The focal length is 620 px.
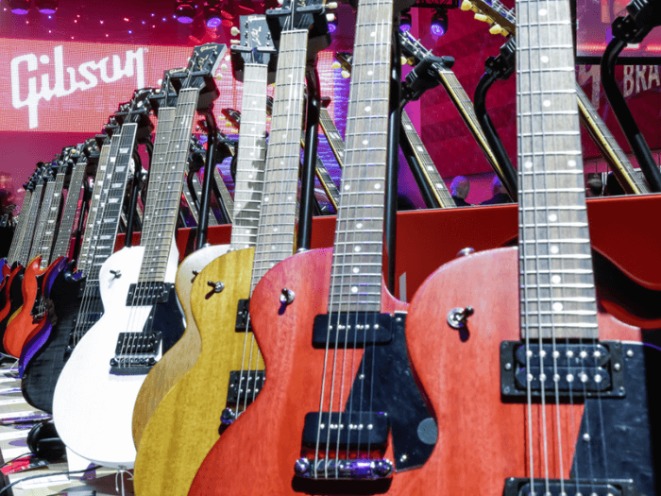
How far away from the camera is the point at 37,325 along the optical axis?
3783mm

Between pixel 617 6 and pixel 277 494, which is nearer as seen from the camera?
pixel 277 494

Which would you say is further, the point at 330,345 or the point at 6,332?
the point at 6,332

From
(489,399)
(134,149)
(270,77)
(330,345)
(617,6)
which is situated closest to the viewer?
(489,399)

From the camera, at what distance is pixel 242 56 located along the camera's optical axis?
264 cm

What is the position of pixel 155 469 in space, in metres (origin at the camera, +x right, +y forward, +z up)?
(-0.52, 1.84, -0.65)

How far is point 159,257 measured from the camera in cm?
266

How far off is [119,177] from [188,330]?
1.73 m

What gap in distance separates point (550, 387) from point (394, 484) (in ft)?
1.10

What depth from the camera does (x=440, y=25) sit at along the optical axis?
6.91 m

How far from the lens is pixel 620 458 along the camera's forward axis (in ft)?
3.28

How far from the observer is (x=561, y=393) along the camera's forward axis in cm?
106

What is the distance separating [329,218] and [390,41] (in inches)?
52.9

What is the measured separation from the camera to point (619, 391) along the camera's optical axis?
1031 millimetres

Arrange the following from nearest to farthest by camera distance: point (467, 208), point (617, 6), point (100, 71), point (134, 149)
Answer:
point (467, 208), point (134, 149), point (617, 6), point (100, 71)

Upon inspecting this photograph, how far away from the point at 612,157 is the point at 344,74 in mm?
2028

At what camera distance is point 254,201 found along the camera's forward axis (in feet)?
8.00

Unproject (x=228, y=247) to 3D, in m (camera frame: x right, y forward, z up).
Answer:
(-0.41, 2.46, 0.00)

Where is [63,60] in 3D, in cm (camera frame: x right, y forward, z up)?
(-405, 943, 284)

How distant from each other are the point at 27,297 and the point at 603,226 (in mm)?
3933

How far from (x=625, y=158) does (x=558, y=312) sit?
5.07 feet

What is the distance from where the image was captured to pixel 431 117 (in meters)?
8.45

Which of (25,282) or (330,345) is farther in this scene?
(25,282)
